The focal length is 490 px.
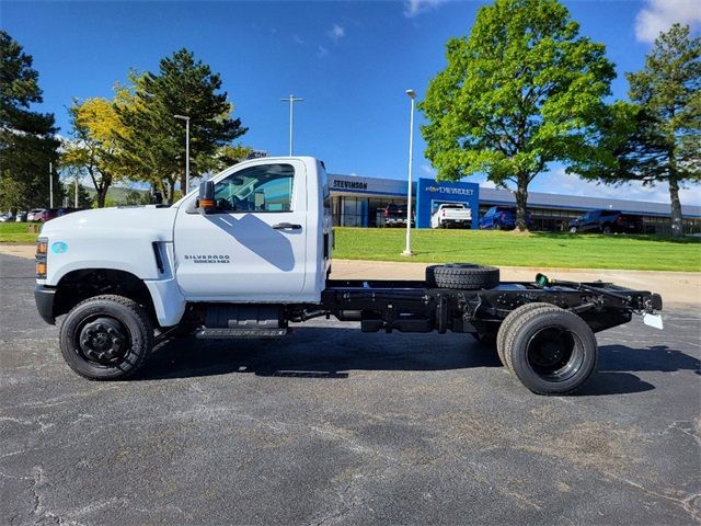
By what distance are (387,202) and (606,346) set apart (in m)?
46.1

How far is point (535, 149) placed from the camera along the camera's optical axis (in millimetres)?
27859

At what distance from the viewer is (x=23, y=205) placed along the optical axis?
69438 mm

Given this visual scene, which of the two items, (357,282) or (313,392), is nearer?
(313,392)

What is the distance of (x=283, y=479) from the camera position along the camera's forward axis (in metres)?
3.15

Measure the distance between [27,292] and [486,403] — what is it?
1028cm

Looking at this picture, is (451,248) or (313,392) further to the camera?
(451,248)

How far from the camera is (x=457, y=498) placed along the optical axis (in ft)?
9.78

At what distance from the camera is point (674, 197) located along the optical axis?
35.3m

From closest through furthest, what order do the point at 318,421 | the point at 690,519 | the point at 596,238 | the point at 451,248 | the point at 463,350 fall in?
1. the point at 690,519
2. the point at 318,421
3. the point at 463,350
4. the point at 451,248
5. the point at 596,238

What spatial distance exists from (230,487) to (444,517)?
4.24 feet

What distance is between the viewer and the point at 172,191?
46375mm

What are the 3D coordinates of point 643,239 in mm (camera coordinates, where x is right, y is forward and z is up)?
(17352, 29297, 1395)

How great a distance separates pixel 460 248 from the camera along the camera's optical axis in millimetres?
22281

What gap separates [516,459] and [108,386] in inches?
149

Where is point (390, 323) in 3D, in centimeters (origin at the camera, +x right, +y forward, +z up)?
(43, 527, -65)

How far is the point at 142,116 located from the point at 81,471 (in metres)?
42.5

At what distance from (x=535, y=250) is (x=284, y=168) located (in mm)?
19097

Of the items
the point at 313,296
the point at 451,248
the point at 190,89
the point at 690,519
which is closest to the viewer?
the point at 690,519

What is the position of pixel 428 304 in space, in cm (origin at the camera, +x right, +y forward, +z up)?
(82, 520, -43)

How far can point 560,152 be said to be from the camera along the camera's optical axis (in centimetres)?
2891

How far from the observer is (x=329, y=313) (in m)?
5.39
